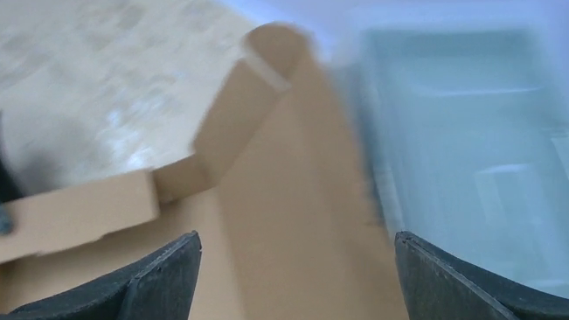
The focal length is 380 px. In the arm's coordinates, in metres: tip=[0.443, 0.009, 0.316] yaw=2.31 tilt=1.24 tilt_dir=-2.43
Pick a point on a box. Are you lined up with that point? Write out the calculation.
Box: at (300, 304)
Going straight down, the gripper lands at: (283, 284)
Gap right in the image ≈ 0.014 m
Gap up in the image ≈ -0.018 m
Image right, in the arm's axes = (cos(yaw), sin(yaw)) = (cos(2.31), sin(2.31)) = (-0.674, 0.739)
Image up, in the arm's axes = (-sin(yaw), cos(yaw)) = (-0.739, -0.674)
Move = gap right × image right + gap up × image up = 0.014 × (-0.674, 0.739) + (-0.018) × (-0.739, -0.674) = (0.004, 0.022) m
Target = tip + move = (0.443, 0.009) + (0.004, 0.022) = (0.447, 0.031) m
Length of the move = √(0.004² + 0.022²) = 0.022 m
Lined up (within 0.02 m)? 0.022 ≥ 0.02, so no
